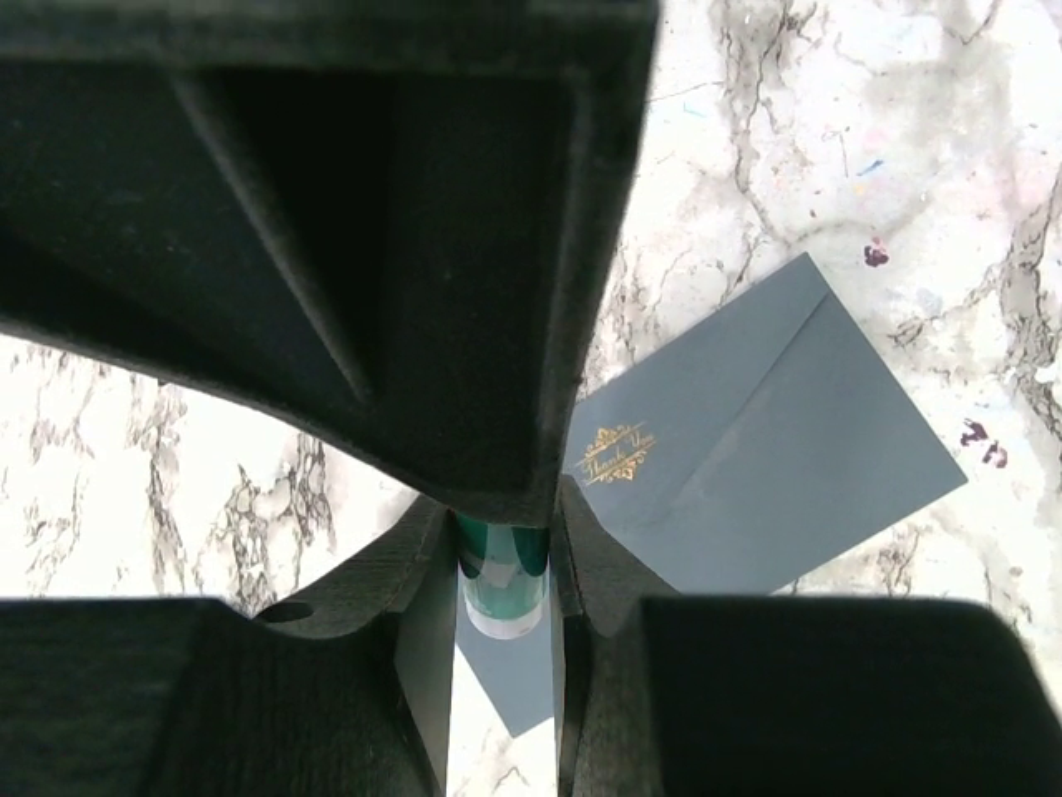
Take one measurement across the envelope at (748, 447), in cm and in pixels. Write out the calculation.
True span: about 11.0 cm
Edge pixels: (675, 339), (825, 562)
Apparent span = sqrt((825 - 675)^2 + (562 - 339)^2) = 269 px
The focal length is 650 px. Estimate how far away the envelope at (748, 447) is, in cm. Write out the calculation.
Distance = focal length * true span / apparent span = 650 * 11.0 / 269 = 26.6 cm
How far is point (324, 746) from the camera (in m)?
0.057
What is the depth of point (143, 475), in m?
0.348
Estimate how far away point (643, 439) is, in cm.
28.0
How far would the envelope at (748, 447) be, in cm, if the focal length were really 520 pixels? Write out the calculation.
Distance = focal length * true span / apparent span = 520 * 11.0 / 269 = 21.3 cm
